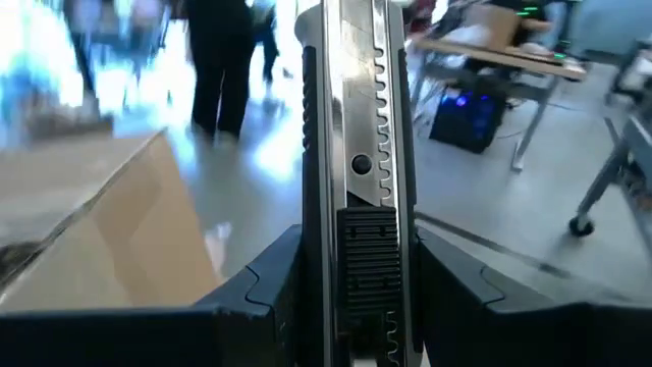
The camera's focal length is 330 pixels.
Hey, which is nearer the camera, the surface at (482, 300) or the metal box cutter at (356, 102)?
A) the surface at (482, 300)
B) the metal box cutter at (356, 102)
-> A
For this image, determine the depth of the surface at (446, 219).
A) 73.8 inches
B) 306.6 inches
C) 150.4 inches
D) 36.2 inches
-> A
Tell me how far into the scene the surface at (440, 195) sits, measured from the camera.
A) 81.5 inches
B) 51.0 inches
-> A
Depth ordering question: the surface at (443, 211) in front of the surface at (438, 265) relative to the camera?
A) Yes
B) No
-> B
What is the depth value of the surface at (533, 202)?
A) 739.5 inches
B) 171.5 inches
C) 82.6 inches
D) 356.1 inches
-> C
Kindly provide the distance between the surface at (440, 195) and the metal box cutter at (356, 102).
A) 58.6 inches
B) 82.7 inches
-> B
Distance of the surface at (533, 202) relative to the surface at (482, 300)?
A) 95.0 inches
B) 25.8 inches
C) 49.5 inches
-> A
